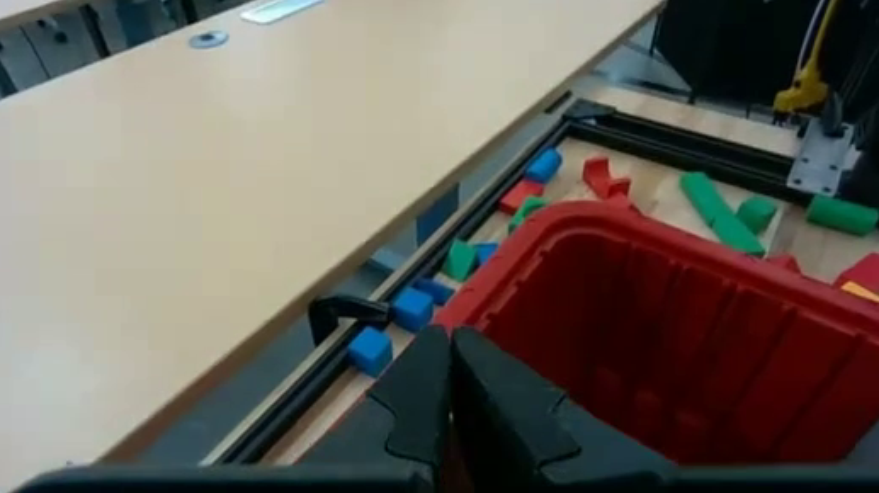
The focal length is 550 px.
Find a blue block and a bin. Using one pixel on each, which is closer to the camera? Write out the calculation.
Blue block: pixel (371, 344), depth ≈ 51.7 cm
Bin: pixel (735, 361), depth ≈ 34.7 cm
Depths: 34.7 < 51.7
Closer: bin
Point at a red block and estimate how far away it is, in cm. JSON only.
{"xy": [874, 272], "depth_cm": 55.3}
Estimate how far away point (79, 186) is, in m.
0.701
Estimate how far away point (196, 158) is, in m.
0.730
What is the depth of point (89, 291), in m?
0.558
